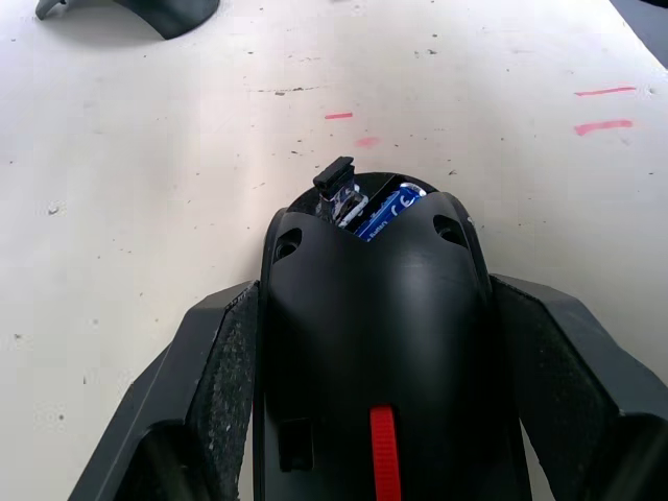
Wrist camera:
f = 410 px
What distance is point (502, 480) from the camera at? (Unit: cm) 7.4 cm
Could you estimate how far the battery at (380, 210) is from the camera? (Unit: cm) 10.8 cm
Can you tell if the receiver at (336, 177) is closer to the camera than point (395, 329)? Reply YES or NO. NO
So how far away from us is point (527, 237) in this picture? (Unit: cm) 12.5 cm
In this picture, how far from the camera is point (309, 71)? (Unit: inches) 7.2 in
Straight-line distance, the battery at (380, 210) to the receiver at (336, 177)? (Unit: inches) 0.6 in
